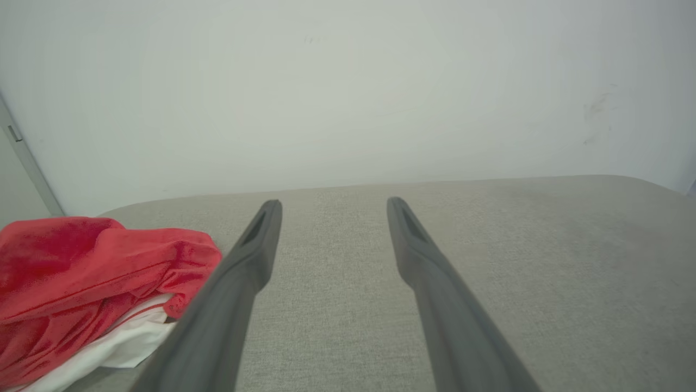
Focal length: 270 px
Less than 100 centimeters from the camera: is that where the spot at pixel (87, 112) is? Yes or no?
Yes
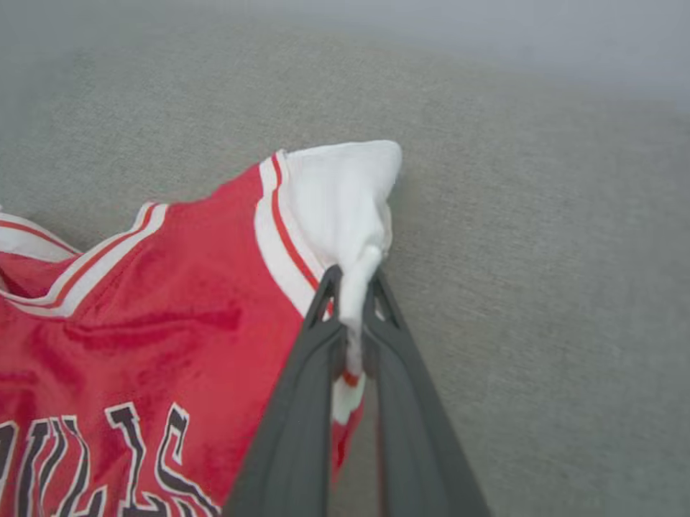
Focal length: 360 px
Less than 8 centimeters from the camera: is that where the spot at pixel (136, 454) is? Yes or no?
No
